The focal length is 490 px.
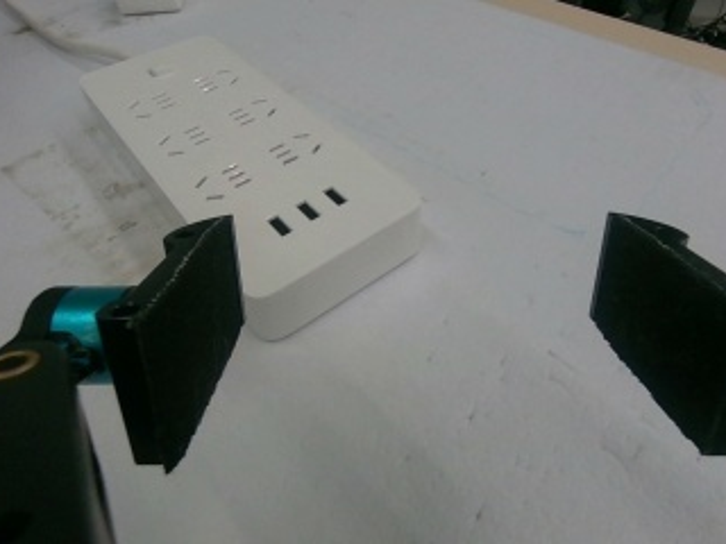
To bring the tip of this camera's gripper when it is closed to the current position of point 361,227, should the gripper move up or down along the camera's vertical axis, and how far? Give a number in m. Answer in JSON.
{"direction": "up", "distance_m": 0.024}

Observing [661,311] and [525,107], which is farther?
[525,107]

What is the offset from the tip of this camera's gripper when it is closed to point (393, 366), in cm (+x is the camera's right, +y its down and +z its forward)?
(0.0, 3.0, 8.0)

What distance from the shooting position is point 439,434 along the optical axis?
0.17 m

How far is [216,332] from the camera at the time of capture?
0.10 m

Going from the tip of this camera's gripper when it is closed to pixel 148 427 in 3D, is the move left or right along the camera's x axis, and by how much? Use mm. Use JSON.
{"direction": "left", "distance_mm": 45}

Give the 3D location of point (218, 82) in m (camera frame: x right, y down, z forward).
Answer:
(-0.081, -0.107, 0.280)

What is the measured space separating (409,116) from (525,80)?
3.52 inches

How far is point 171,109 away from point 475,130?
0.559ft

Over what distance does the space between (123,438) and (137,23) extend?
36.3 centimetres

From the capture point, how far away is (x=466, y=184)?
0.26 m

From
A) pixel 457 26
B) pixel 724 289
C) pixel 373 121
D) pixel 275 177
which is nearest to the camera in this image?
pixel 724 289

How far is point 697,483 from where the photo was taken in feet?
0.52

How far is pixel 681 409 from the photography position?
0.08m

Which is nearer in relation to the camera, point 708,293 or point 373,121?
point 708,293

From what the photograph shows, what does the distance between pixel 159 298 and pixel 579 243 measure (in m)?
0.20

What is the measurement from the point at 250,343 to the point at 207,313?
0.358 feet

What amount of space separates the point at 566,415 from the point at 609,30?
338mm

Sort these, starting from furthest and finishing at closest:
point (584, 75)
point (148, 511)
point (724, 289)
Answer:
point (584, 75) > point (148, 511) > point (724, 289)

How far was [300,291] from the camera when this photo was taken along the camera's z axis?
0.19 m

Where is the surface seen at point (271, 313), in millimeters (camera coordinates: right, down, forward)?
(-35, 16, 188)

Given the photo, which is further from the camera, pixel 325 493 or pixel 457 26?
pixel 457 26

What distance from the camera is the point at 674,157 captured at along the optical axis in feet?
0.87

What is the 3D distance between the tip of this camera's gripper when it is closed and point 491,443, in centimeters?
8.5

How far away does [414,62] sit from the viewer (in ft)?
1.14

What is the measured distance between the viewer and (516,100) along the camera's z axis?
310 mm

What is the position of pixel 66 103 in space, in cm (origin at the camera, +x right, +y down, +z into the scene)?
(-19.6, -11.2, 33.0)
